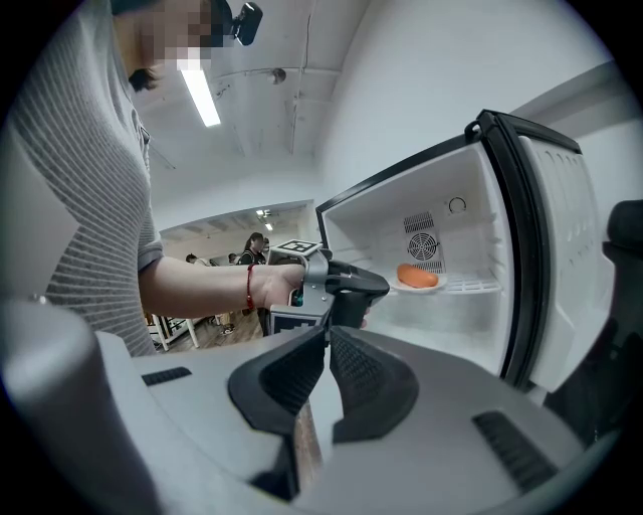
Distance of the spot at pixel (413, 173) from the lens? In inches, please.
9.2 inches.

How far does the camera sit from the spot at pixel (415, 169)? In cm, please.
22.3 centimetres.

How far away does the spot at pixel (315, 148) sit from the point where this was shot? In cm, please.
258.3 centimetres.

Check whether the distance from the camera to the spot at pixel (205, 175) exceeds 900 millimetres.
Yep.

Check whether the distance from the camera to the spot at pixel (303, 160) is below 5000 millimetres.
Yep.

